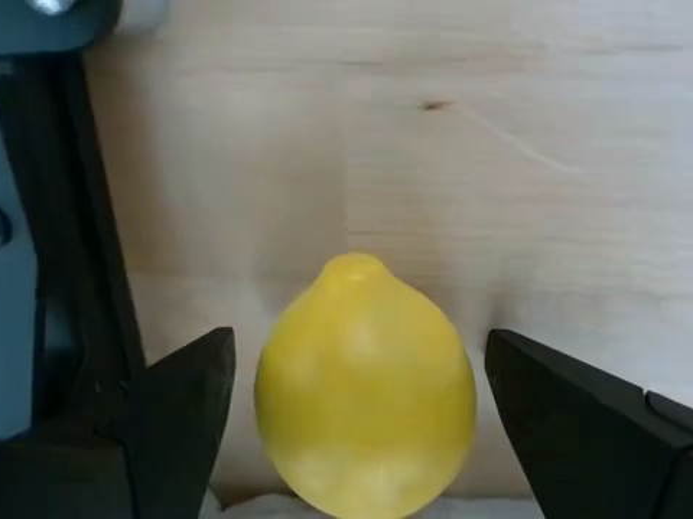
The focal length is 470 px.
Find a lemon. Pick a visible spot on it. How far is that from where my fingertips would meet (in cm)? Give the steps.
Where the fingertips would meet: at (349, 345), depth ≈ 11.0 cm
Lemon: at (364, 389), depth ≈ 8.6 cm
Forward = object depth - fingertip depth = 8.6 - 11.0 = -2.4 cm
Right of the fingertips ≈ 0.1 cm
Down from the fingertips ≈ 0.4 cm
Total distance = sqrt(forward^2 + right^2 + down^2) = sqrt((-2.4)^2 + 0.1^2 + 0.4^2) = 2.4 cm
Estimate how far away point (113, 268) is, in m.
0.107
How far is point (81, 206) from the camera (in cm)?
10.0
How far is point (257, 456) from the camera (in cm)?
14.4
